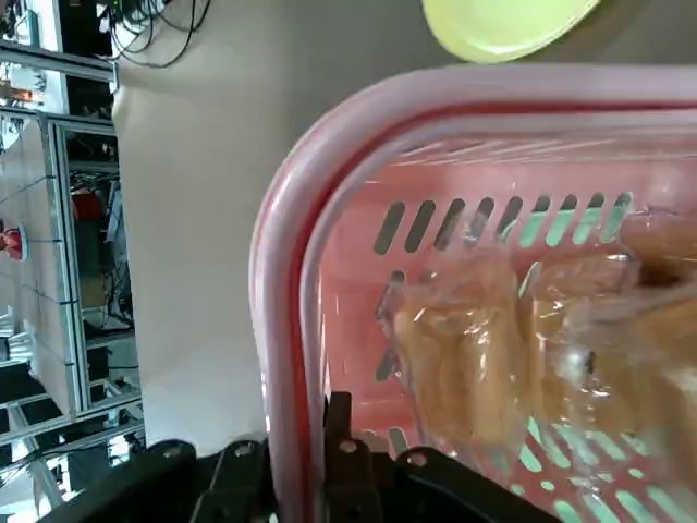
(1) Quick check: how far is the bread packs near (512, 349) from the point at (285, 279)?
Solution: 20.6 centimetres
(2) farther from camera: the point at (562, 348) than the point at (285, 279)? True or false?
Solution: true
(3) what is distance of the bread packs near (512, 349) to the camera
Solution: 25.3 centimetres
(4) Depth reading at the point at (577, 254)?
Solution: 24.9 centimetres
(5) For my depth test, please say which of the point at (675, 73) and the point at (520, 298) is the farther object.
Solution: the point at (520, 298)
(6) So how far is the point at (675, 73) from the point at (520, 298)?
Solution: 18.6 centimetres
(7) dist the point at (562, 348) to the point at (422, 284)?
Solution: 9.9 centimetres
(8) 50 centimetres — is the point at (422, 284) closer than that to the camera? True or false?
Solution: true
